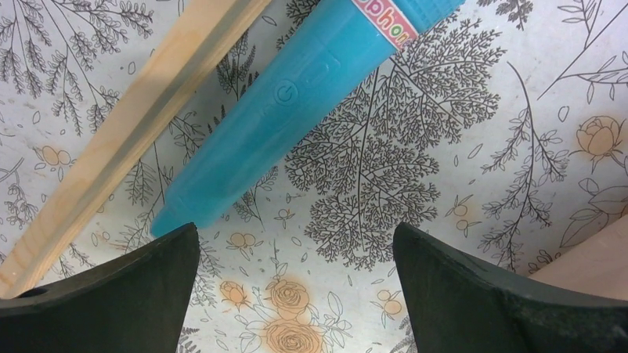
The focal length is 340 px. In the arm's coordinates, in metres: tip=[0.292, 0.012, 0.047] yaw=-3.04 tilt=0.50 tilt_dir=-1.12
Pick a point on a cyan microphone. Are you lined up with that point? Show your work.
Cyan microphone: pixel (293, 100)
Going straight down, the gripper lands at: (313, 191)
Error right in the picture ≈ -0.001 m
Error up in the picture ≈ 0.055 m
Picture right, in the arm's axes = (cos(yaw), sin(yaw)) = (cos(-3.04), sin(-3.04)) = (-0.995, -0.101)
Picture up, in the arm's axes = (-sin(yaw), cos(yaw)) = (0.101, -0.995)
Move = error right · picture right + error up · picture up = -0.001 · (-0.995, -0.101) + 0.055 · (0.101, -0.995) = (0.007, -0.055) m
New position = tip + move = (0.292, 0.012) + (0.007, -0.055) = (0.299, -0.043) m
Distance to move = √(0.007² + (-0.055)²) = 0.055 m
Lined up (within 0.02 m)? 0.055 ≥ 0.02, so no
